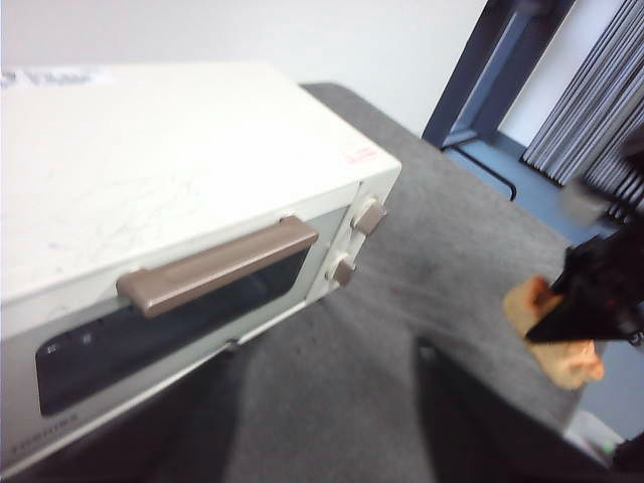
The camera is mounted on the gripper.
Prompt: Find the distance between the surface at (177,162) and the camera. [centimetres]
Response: 31.0

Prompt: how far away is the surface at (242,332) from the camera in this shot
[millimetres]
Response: 436

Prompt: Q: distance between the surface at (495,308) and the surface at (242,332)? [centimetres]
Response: 39.3

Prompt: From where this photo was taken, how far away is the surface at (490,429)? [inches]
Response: 3.8

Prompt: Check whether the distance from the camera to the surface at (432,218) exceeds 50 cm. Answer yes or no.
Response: Yes.

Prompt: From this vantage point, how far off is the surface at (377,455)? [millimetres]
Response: 426

